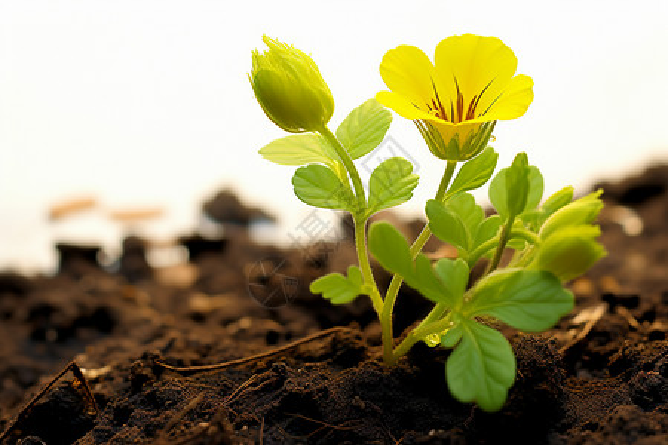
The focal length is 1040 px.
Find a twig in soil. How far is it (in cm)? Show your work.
Pixel: (253, 358)
Opposite edges: (158, 365), (349, 330)
Span in the image = √((349 - 158)² + (365 - 330)²) = 194 px
Real span ≈ 4.9 cm
Depth = focal length · real span / span in the image = 1040 · 4.9 / 194 = 26.3 cm
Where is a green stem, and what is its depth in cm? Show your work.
Pixel: (398, 279)
Opposite edges: (383, 359), (450, 160)
Span in the image = √((450 - 383)² + (359 - 160)²) = 210 px
Real span ≈ 5.0 cm
Depth = focal length · real span / span in the image = 1040 · 5.0 / 210 = 24.8 cm
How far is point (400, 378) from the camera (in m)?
0.25
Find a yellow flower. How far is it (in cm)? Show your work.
Pixel: (456, 92)
Opposite edges: (379, 92), (532, 95)
Span in the image = √((532 - 379)² + (95 - 92)²) = 153 px
Real span ≈ 3.5 cm
Depth = focal length · real span / span in the image = 1040 · 3.5 / 153 = 23.8 cm
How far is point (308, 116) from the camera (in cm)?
23.4
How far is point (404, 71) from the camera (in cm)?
23.8
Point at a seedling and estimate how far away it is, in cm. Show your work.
Pixel: (452, 212)
Opposite edges: (267, 37), (532, 331)
Span in the image = √((532 - 267)² + (331 - 37)²) = 396 px
Real span ≈ 8.9 cm
Depth = focal length · real span / span in the image = 1040 · 8.9 / 396 = 23.4 cm
